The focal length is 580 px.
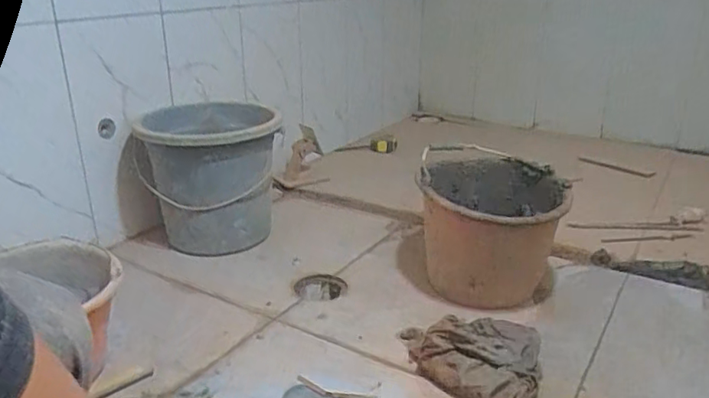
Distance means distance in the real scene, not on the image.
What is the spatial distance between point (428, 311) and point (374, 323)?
102 mm

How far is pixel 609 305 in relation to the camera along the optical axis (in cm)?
107.8

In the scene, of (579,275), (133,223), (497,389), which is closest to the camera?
(497,389)

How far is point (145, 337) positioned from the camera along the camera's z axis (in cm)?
99.6

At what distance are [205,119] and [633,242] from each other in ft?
3.520

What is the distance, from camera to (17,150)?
121.5cm

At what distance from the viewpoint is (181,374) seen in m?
0.912

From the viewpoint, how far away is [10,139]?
3.956ft

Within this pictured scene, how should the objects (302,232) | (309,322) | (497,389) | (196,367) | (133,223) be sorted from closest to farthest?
(497,389), (196,367), (309,322), (133,223), (302,232)

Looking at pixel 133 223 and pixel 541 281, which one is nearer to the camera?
pixel 541 281

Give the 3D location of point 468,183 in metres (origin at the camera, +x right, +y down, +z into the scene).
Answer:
(0.249, -0.034, 1.261)

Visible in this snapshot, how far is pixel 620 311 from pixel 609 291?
6.0 centimetres

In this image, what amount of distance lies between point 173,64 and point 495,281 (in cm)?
95.1

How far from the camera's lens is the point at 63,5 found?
1152 mm

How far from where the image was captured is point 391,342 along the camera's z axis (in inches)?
38.42

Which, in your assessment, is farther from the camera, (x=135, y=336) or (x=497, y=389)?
(x=135, y=336)

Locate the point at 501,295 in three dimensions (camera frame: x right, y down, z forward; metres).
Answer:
(0.273, 0.179, 1.080)

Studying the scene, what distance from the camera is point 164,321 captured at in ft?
3.436

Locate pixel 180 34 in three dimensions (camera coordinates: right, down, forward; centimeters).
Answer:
(-43.3, -40.8, 144.0)

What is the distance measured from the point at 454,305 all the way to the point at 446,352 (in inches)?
8.88

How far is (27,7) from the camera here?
44.63 inches

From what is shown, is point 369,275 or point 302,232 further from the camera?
point 302,232

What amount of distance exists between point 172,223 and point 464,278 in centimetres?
67.0
